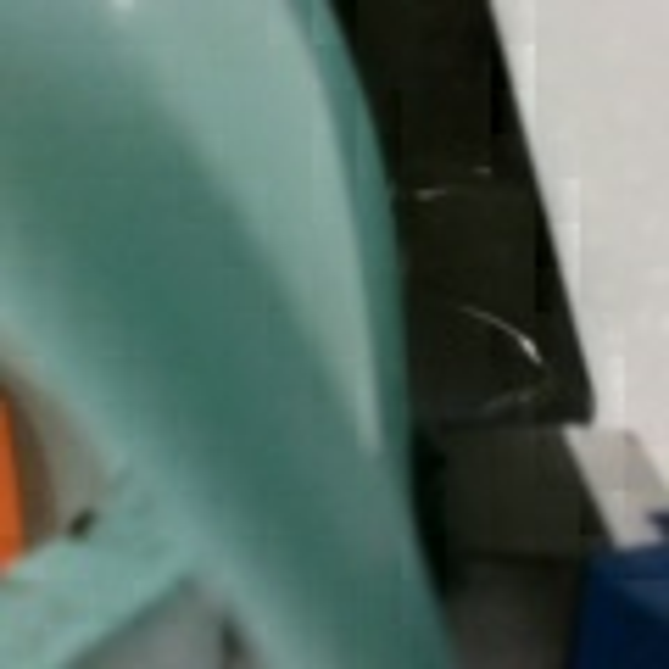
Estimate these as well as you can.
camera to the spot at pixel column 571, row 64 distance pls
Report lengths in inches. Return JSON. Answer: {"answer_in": 3.3}
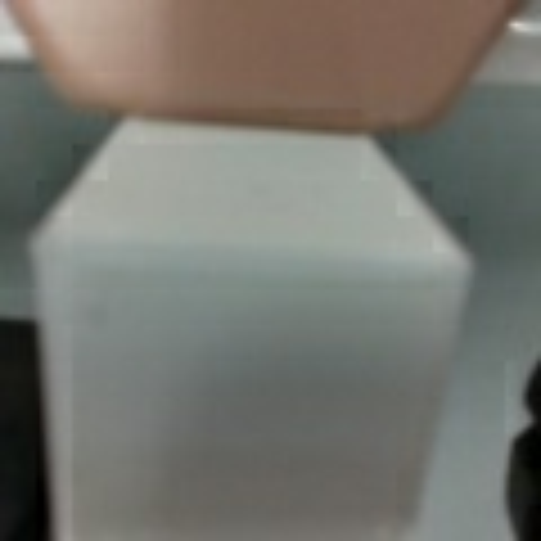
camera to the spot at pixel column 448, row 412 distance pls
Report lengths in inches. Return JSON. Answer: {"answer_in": 5.2}
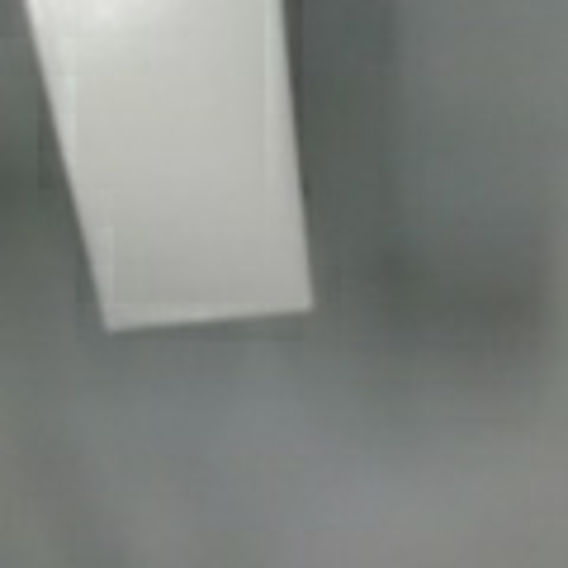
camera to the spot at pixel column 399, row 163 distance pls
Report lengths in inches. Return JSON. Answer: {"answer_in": 5.5}
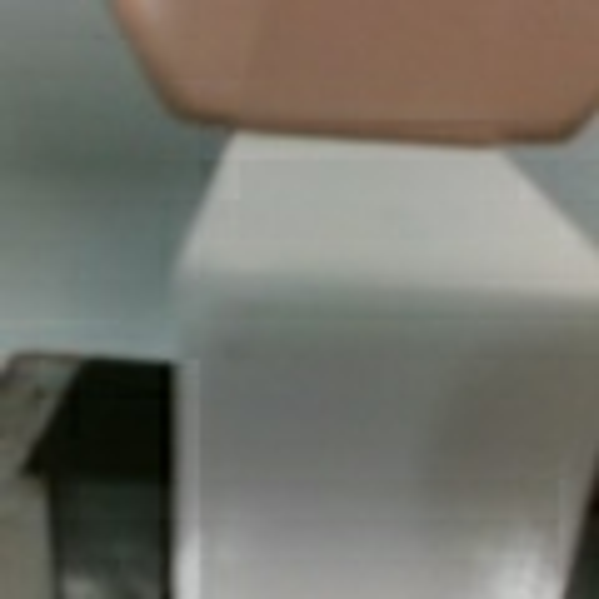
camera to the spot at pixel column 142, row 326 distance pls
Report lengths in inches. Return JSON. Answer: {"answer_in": 7.2}
